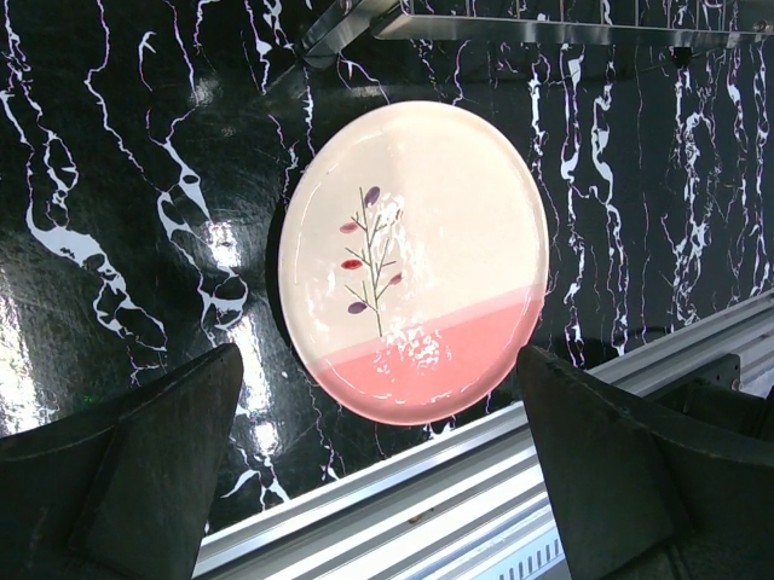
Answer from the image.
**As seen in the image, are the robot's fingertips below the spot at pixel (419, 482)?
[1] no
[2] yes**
[1]

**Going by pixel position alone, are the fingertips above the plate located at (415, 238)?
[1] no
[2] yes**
[1]

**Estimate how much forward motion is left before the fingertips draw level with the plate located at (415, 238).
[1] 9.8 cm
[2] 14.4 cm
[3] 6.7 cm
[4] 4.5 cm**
[2]

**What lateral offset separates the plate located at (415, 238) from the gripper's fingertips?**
1.8 cm right

